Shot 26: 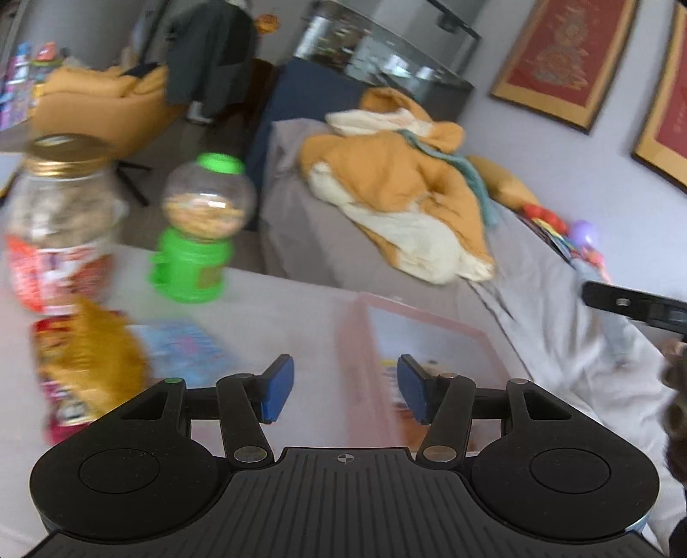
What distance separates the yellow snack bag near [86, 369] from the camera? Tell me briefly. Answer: 16 cm or so.
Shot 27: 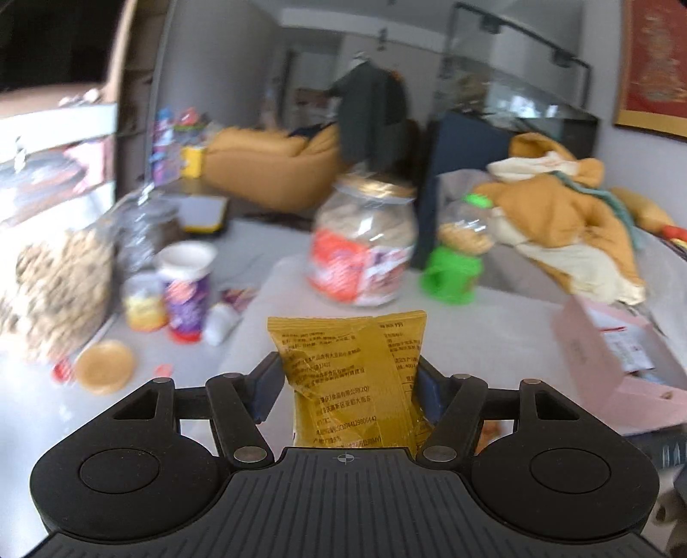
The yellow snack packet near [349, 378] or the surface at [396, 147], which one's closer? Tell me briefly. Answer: That's the yellow snack packet near [349, 378].
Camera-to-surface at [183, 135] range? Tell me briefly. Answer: Estimated at 261 cm.
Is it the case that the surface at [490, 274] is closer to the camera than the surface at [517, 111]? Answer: Yes
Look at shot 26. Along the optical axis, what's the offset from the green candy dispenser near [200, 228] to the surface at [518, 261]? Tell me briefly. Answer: 70 cm more distance.
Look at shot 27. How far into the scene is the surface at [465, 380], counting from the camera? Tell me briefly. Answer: That's 10 cm.
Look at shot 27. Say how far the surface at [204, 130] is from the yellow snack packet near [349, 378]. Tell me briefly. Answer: ~363 cm
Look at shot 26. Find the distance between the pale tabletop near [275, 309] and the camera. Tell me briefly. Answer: The depth is 37 cm.
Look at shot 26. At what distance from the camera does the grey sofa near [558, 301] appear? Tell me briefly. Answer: That's 82 cm.
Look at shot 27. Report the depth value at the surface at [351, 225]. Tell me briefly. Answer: Around 34 cm.
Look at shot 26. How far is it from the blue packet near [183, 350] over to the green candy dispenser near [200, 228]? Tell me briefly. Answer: I get 12 cm.
